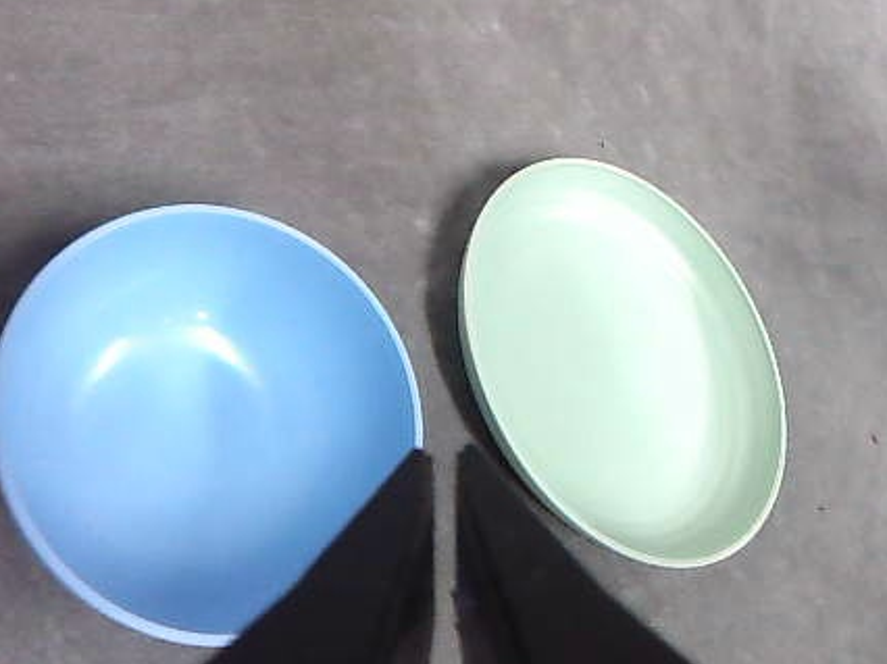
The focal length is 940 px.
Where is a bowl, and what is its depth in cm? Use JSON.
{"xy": [203, 398], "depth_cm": 33.8}
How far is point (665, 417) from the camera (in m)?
0.468
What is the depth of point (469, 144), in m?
0.476
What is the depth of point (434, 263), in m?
0.430
